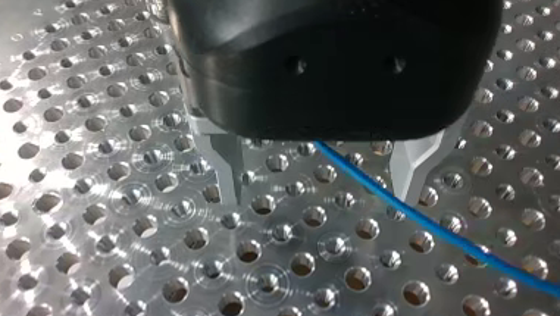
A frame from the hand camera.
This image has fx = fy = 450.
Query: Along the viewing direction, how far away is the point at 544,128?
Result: Close to 194mm.
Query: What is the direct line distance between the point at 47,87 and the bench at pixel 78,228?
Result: Roughly 77mm.
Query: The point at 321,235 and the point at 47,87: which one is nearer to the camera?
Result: The point at 321,235 is closer.
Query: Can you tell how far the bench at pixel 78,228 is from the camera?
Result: Maybe 167mm.
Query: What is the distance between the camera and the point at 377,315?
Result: 150mm, roughly.
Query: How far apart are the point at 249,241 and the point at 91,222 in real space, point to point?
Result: Estimated: 60mm.
